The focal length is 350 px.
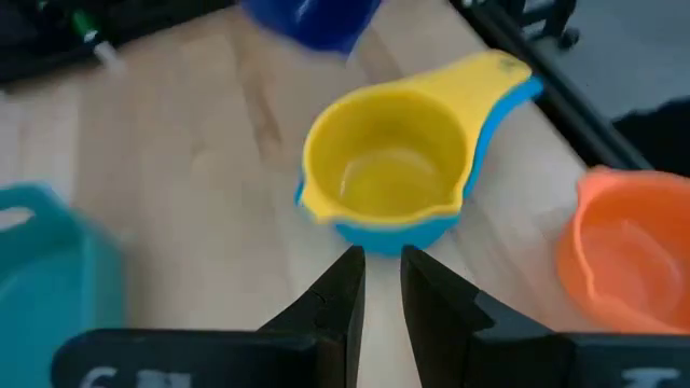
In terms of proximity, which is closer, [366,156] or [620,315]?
[620,315]

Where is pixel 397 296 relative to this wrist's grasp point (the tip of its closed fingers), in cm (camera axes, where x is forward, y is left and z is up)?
(7.9, -1.6, -3.5)

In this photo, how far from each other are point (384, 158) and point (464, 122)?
61 millimetres

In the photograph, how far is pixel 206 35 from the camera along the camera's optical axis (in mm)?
324

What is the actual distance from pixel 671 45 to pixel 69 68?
5.814 feet

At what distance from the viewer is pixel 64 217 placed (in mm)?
199

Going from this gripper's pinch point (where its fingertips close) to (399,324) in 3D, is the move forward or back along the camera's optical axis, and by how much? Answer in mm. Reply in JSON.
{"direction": "forward", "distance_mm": 72}

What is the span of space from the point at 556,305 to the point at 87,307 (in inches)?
9.17

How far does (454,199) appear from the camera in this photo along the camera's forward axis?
0.489 feet

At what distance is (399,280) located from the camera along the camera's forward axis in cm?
19.3

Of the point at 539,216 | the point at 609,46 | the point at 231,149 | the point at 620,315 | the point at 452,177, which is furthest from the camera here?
the point at 609,46

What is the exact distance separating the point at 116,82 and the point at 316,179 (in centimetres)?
25.6

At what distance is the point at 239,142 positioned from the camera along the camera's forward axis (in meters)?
0.257

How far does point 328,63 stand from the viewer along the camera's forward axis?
0.934 feet

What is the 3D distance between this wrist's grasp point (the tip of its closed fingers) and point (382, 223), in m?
0.042

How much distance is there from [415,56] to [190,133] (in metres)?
0.186

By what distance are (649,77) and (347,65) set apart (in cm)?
143.5

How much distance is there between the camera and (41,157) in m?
0.277

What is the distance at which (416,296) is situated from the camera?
0.282ft

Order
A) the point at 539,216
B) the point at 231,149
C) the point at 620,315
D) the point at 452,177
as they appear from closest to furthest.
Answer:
the point at 620,315, the point at 452,177, the point at 539,216, the point at 231,149

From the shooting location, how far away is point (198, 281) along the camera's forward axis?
0.208 m

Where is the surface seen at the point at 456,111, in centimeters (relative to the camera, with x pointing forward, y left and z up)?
(17.1, -5.3, 4.2)

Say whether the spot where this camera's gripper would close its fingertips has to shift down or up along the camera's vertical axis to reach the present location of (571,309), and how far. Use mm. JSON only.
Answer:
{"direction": "down", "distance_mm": 37}

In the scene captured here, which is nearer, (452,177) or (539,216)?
(452,177)

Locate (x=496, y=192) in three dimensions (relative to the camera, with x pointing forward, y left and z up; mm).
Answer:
(211, -90, 3)

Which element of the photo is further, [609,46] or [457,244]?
[609,46]

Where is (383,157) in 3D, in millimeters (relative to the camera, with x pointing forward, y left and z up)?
(217, -22, 25)
